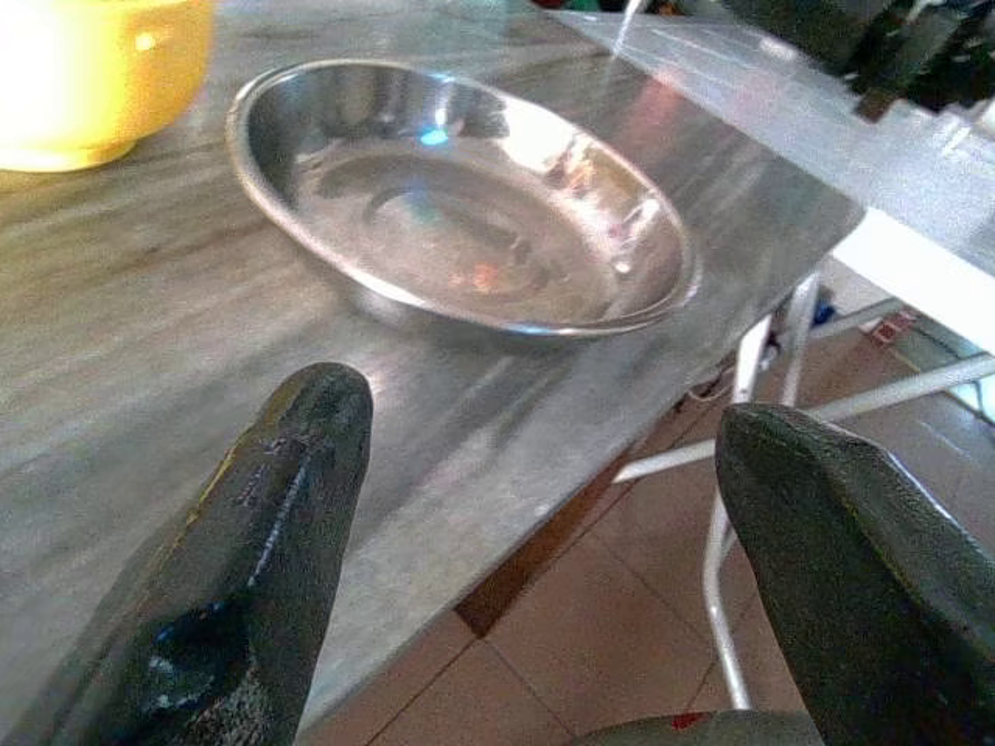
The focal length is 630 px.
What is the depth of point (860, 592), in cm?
6.6
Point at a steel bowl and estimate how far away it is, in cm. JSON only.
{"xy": [446, 193], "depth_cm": 24.0}
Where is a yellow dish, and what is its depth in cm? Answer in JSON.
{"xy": [98, 73], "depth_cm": 16.4}
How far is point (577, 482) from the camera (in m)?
0.172
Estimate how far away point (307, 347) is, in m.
0.170
